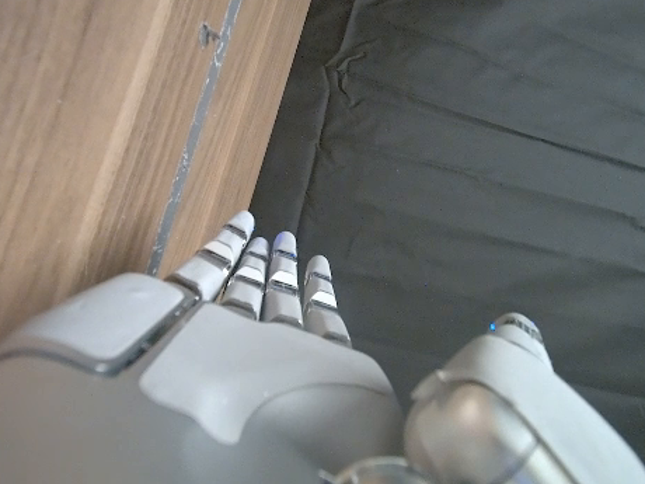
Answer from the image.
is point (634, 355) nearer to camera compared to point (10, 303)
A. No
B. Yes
A.

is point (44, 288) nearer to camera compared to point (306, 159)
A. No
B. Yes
B.

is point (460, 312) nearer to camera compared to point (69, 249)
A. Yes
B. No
B.

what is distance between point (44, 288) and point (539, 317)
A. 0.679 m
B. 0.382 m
A.

